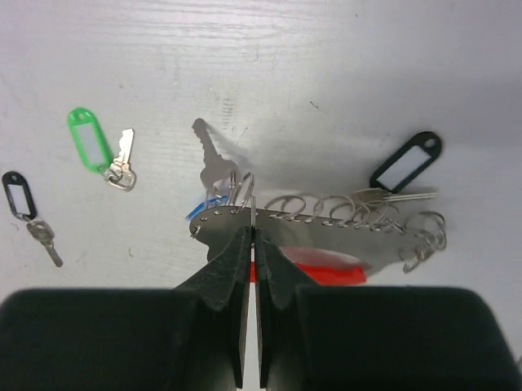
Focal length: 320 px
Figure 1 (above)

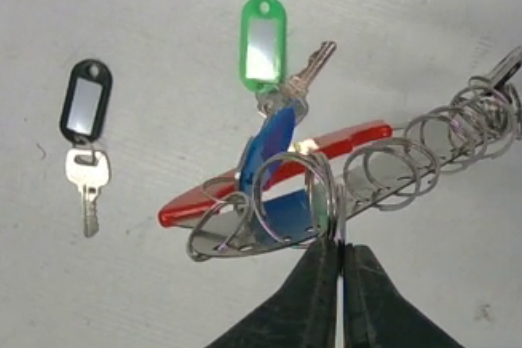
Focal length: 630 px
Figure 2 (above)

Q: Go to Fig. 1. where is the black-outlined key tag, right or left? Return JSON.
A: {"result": "right"}
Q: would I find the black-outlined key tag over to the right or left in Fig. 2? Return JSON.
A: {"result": "left"}
